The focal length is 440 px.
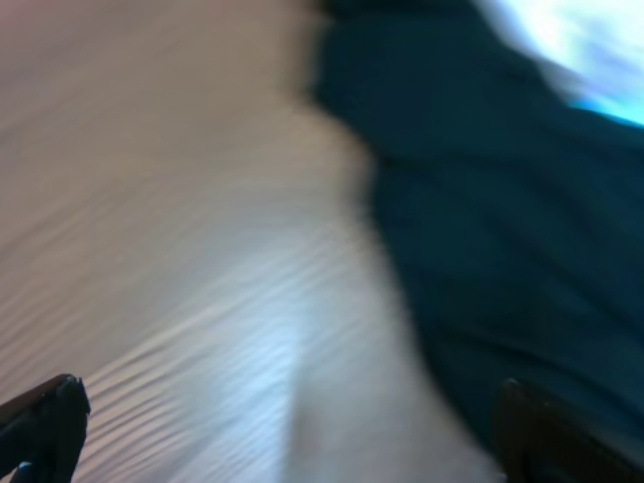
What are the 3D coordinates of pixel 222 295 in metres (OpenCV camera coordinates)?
(-0.064, 0.035, 0.276)

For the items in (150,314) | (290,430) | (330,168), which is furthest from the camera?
(330,168)

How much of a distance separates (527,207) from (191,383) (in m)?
0.233

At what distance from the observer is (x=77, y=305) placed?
0.278 metres

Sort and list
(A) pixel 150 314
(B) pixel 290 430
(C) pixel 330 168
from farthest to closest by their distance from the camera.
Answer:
(C) pixel 330 168, (A) pixel 150 314, (B) pixel 290 430

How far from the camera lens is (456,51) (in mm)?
310

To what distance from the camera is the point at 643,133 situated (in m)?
0.284

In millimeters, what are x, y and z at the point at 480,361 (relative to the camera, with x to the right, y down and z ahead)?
(90, 69, 256)

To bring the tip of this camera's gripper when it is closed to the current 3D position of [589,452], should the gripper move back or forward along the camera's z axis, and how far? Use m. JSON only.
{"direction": "back", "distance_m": 0.026}

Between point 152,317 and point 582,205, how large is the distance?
0.276 metres

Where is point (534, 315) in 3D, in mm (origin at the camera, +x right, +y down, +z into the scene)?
(121, 43, 259)

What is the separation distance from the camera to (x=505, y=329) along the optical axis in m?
0.259

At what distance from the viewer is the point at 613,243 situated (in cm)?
26.7

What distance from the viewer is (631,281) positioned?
0.261 metres

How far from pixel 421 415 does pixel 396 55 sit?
239 millimetres

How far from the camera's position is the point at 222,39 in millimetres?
333

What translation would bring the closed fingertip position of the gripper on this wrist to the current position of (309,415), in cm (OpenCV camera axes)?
(0.0, 6.7, 15.9)

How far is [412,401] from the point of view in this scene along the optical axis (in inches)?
9.96

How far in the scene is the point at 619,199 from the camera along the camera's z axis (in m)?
0.275

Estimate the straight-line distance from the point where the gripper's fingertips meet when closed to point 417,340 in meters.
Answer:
0.181

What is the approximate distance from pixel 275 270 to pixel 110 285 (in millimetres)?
112

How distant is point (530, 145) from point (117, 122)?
0.951 ft

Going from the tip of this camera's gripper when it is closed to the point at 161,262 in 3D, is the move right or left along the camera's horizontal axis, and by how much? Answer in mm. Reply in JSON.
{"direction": "left", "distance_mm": 100}

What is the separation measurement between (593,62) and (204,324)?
31.0cm

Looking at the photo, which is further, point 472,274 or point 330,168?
point 330,168

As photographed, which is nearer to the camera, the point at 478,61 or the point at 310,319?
the point at 310,319

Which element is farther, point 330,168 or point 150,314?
point 330,168
